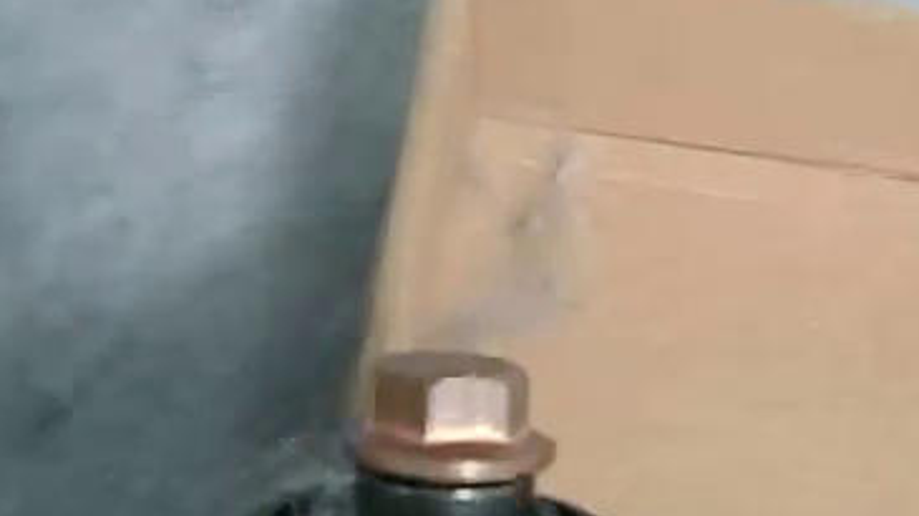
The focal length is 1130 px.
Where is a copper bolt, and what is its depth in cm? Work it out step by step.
Pixel: (451, 421)
Endpoints: (365, 413), (528, 423)
Apparent span = √((528 − 365)² + (423 − 413)²) = 163 px
True span ≈ 1.7 cm
Depth = focal length × true span ÷ apparent span = 1130 × 1.7 ÷ 163 = 11.8 cm
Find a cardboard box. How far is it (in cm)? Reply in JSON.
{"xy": [882, 298], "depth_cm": 25.3}
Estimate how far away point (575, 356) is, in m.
0.237
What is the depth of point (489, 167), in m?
0.255
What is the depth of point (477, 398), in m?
0.113
